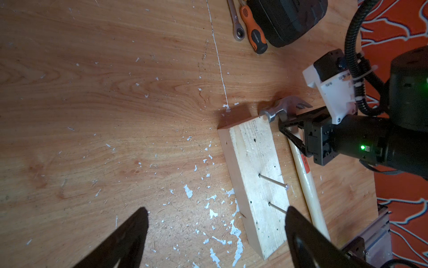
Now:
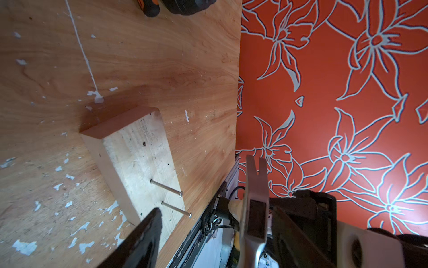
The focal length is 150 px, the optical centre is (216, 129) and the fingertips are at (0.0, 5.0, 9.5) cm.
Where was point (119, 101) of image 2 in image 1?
[239, 112]
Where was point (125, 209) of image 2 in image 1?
[239, 196]
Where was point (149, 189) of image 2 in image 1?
[257, 181]
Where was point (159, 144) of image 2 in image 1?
[267, 145]
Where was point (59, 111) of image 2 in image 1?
[210, 115]
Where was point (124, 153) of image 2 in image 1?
[240, 142]
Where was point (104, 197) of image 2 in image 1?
[226, 181]
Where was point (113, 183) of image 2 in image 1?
[232, 167]
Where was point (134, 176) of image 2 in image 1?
[246, 163]
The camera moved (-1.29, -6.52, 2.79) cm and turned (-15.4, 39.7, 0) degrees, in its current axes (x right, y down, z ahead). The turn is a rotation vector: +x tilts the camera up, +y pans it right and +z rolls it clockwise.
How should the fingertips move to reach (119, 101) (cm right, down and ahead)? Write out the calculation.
Match in image 1: (239, 112)
Lens distortion: small
With the camera's turn undone = (239, 112) rotated by (15.4, -39.7, 0) degrees = (122, 60)
Parallax in y = 60 - 101 = -41 px
Pixels from centre = 60 - 129 = -69 px
Depth = (focal length * move down - pixels from centre * move ahead) / parallax = (150 * (-6.52) - (-69) * 2.79) / (-41) = (-978 - (-192.51)) / (-41) = -785.49 / (-41) = 19.2 cm
Right of the camera ≈ -12.4 cm
Down from the camera ≈ -3.4 cm
Offset = (right, down, depth) - fingertips = (-12.4, -3.4, 19.2) - (0.0, 5.0, 9.5) = (-12.4, -8.4, 9.7) cm
Between the fingers? no
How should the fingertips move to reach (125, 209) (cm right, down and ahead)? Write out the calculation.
Match in image 1: (239, 196)
Lens distortion: small
With the camera's turn undone = (239, 196) rotated by (15.4, -39.7, 0) degrees = (128, 157)
Parallax in y = 157 - 209 = -52 px
Pixels from centre = 157 - 129 = 28 px
Depth = (focal length * move down - pixels from centre * move ahead) / parallax = (150 * (-6.52) - 28 * 2.79) / (-52) = (-978 - 78.12) / (-52) = -1056.12 / (-52) = 20.3 cm
Right of the camera ≈ -12.3 cm
Down from the camera ≈ 10.1 cm
Offset = (right, down, depth) - fingertips = (-12.3, 10.1, 20.3) - (0.0, 5.0, 9.5) = (-12.3, 5.1, 10.8) cm
Between the fingers? no
